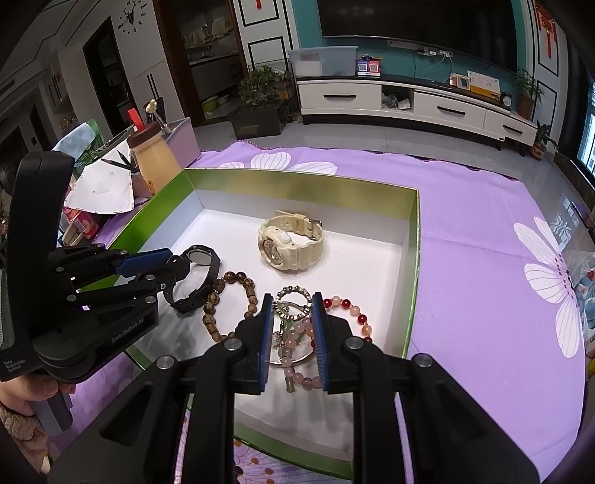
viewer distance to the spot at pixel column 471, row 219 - 23 centimetres
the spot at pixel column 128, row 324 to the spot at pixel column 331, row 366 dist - 10 centimetres
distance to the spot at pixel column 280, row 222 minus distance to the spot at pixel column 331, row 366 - 18 centimetres
